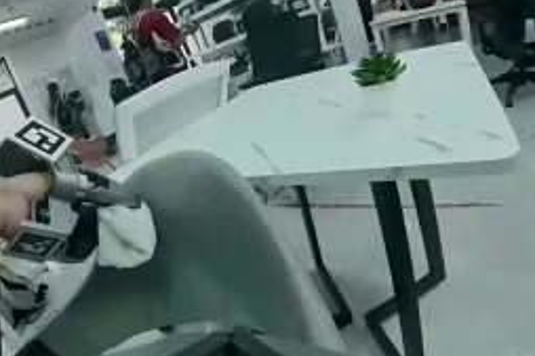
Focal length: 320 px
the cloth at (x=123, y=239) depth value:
37.8 cm
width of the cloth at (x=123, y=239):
7.6 cm
